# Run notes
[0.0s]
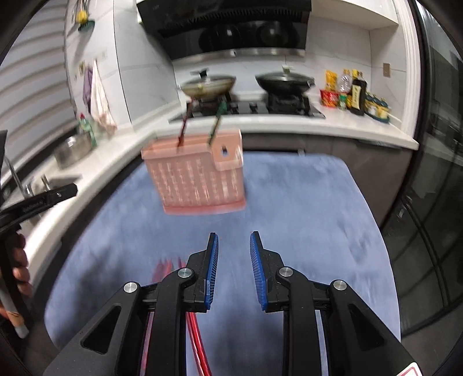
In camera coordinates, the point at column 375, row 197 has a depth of 0.769 m.
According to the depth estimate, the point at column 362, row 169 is 0.689 m from the camera.
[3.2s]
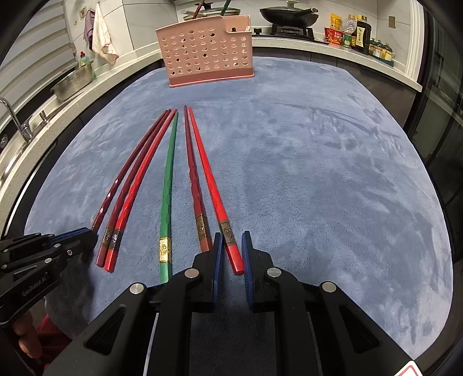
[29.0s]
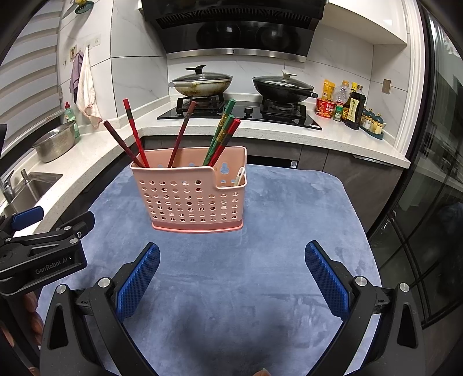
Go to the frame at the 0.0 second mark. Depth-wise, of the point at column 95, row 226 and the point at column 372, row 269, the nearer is the point at column 372, row 269.
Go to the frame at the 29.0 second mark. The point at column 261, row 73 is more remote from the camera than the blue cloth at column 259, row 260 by 0.659 m.
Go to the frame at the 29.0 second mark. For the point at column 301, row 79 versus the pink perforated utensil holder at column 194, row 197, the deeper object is the point at column 301, row 79.
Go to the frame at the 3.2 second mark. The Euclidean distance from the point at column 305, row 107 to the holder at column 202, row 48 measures 0.224 m.
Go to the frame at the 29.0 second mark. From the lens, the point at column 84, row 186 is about 0.396 m away.
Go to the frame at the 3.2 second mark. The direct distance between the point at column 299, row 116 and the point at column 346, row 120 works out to 0.075 m.
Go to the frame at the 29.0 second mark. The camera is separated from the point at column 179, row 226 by 0.327 m.
